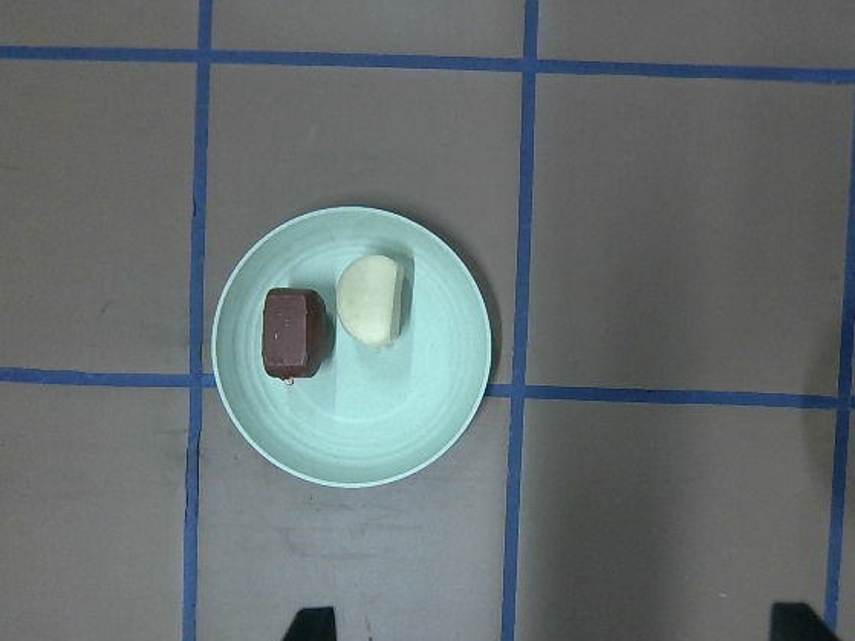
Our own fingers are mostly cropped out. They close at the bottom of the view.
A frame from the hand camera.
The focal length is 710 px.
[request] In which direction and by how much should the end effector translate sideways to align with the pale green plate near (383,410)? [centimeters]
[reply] 9.5 cm to the left
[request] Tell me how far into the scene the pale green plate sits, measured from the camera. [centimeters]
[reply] Approx. 52.7 cm
